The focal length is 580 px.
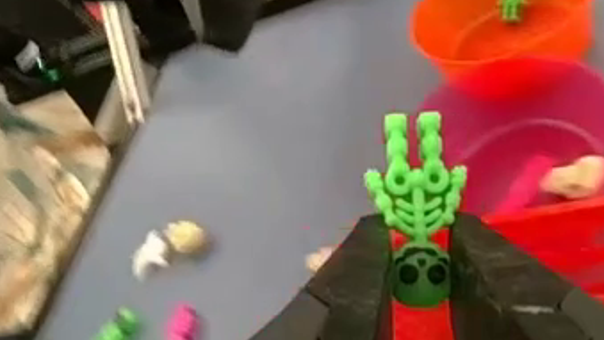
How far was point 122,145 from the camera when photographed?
0.593 m

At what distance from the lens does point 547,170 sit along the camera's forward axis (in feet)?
1.008

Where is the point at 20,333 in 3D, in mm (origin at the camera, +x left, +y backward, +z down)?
(211, -466, 124)

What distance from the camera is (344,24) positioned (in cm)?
52.3

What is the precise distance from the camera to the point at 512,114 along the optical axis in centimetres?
33.8

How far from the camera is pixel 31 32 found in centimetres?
76.4

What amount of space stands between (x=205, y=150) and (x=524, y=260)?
1.446 feet

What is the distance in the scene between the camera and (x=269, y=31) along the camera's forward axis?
587mm

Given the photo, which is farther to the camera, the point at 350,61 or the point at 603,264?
the point at 350,61

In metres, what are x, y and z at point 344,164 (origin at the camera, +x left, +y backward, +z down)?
(-0.031, -0.402, -0.004)

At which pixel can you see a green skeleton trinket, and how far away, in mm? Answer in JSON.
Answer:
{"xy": [417, 194], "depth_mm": 102}

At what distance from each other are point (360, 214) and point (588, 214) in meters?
0.161

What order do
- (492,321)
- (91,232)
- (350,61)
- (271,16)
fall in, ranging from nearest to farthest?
(492,321) < (350,61) < (91,232) < (271,16)

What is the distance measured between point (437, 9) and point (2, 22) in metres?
0.570

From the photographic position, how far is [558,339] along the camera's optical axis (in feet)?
0.197

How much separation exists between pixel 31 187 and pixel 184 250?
1954 millimetres

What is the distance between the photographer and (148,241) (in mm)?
447

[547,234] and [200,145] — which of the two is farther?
[200,145]
